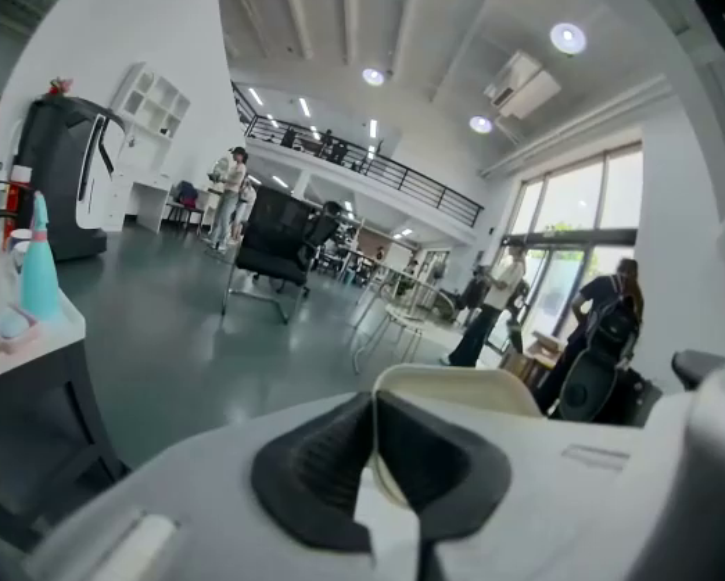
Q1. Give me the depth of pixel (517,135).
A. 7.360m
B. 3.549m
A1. B

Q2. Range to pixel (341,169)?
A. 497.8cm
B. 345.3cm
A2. A

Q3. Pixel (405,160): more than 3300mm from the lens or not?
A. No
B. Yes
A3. B

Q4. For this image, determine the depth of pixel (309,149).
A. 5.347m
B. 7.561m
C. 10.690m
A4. A

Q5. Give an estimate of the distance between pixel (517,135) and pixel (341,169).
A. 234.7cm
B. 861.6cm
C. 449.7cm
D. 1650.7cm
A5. C

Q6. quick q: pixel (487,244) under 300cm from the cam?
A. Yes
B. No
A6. B

